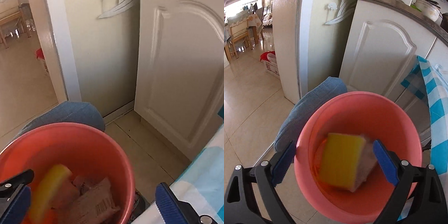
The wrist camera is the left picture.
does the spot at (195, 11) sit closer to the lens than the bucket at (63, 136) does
no
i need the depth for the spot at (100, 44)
0.61 m
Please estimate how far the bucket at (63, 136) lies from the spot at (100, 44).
0.44 m
